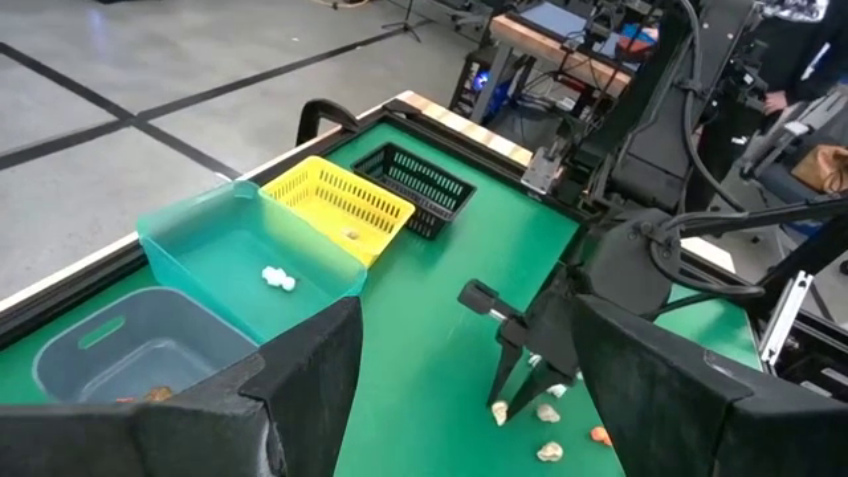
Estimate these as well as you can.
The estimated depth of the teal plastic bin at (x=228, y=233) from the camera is 48.8 cm.
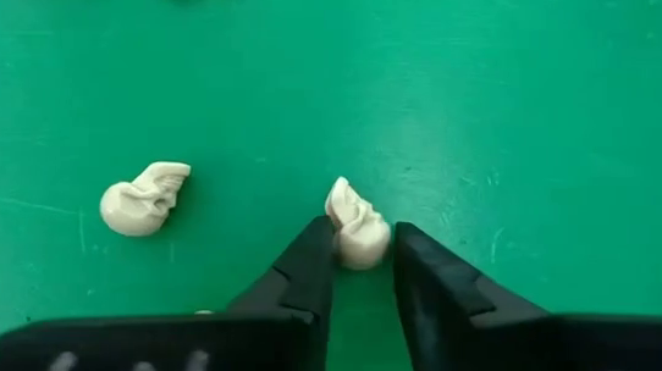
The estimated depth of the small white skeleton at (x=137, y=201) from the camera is 10.6 cm.
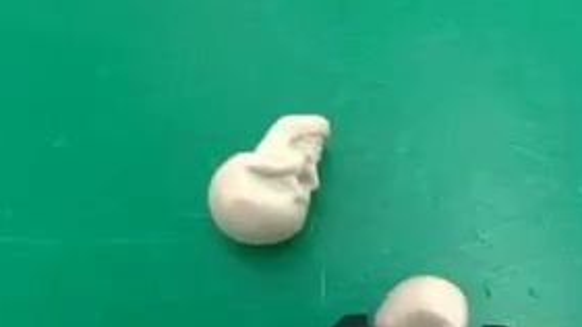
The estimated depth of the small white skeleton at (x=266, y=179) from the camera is 10.9 cm.
